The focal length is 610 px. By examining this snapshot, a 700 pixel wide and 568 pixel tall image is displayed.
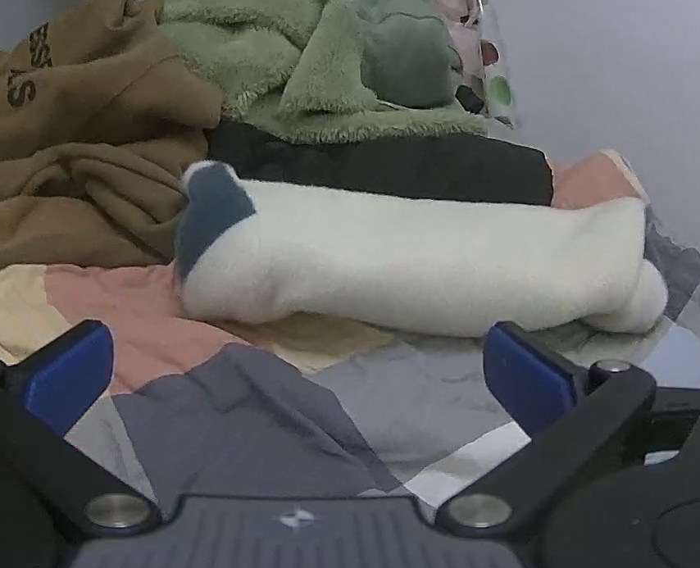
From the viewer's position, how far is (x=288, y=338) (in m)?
0.568

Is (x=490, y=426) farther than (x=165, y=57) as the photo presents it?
No

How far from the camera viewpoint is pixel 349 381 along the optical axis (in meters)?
0.530

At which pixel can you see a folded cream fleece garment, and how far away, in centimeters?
(425,258), 58.1 centimeters

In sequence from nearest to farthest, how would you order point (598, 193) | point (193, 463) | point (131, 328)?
point (193, 463) → point (131, 328) → point (598, 193)

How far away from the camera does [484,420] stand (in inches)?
20.63

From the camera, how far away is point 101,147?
636mm

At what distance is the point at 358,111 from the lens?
2.658 ft

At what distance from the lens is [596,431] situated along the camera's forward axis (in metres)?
0.080

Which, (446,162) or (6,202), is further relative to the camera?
(446,162)

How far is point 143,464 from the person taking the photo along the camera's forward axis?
43.2cm

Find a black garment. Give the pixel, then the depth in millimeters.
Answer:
[384, 164], 762 millimeters

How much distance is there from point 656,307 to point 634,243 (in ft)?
0.263

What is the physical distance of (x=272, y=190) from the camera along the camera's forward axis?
23.90 inches

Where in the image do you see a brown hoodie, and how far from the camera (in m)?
(56, 156), 0.636 m

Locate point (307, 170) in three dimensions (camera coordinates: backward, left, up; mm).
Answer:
(-771, 54, 146)

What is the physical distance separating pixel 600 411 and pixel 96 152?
65.5 centimetres

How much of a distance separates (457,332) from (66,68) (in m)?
0.543

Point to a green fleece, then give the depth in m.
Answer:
(319, 57), 0.816 m

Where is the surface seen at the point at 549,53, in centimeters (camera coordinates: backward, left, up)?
(-206.1, -75.7, 82.6)

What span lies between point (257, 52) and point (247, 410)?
543 mm
